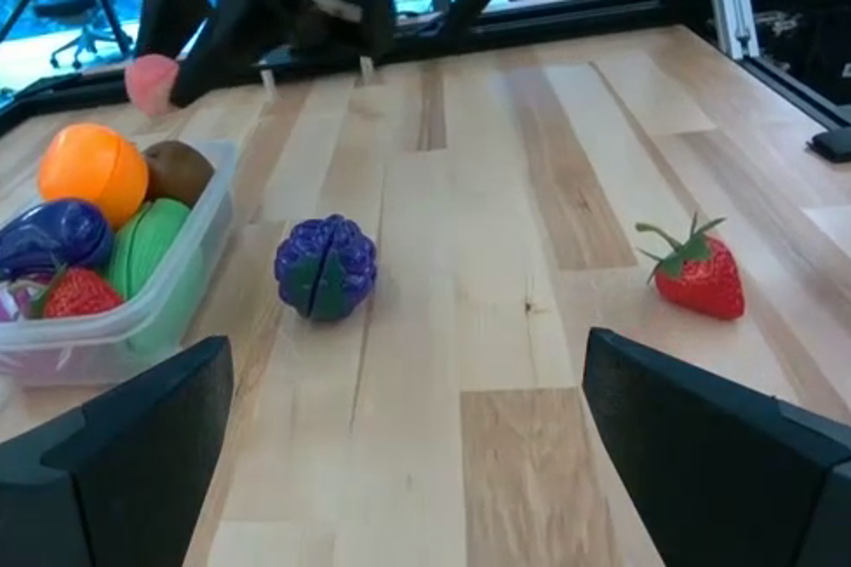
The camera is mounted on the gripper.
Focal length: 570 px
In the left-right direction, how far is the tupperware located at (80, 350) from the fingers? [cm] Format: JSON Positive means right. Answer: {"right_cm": -13.1}
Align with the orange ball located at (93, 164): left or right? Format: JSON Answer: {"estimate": "left"}
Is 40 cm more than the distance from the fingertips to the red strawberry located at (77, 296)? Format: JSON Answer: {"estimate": true}
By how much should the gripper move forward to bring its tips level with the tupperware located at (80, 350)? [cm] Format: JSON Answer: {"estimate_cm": 12.3}
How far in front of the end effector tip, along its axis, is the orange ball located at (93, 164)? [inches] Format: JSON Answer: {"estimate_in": 7.1}
